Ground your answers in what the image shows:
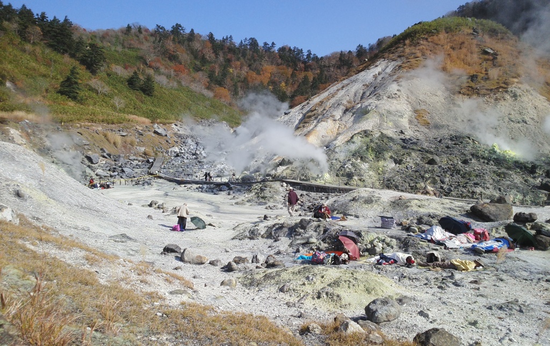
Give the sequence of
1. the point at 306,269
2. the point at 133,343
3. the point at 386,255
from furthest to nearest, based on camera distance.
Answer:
the point at 386,255 > the point at 306,269 > the point at 133,343

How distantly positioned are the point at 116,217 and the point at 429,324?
11289 mm

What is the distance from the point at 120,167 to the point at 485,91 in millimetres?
33390

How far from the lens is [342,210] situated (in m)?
15.8

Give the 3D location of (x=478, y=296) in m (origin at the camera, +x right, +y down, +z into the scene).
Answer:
(3.90, 2.37, 6.51)

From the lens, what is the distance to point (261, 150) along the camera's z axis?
95.1 feet

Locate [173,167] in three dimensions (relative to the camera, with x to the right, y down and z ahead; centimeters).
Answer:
(-1021, -60, 3422)

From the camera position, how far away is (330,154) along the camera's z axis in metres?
24.9

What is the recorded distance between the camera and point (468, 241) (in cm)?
1020

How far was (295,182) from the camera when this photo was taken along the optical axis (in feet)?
71.6

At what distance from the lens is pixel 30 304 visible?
3.20m

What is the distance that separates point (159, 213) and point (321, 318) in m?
12.0

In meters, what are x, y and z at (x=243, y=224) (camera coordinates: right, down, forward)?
(-1.32, 2.14, 14.24)

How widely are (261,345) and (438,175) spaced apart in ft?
68.0

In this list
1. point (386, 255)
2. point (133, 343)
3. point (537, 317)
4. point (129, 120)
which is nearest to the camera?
point (133, 343)

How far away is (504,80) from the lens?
1217 inches

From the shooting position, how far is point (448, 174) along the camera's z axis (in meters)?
21.8

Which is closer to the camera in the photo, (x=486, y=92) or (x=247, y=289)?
(x=247, y=289)

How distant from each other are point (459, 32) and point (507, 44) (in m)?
5.15

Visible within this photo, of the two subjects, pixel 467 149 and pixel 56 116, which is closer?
pixel 467 149

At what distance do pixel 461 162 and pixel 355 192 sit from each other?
34.8ft

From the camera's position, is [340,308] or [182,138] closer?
[340,308]

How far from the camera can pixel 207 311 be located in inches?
200
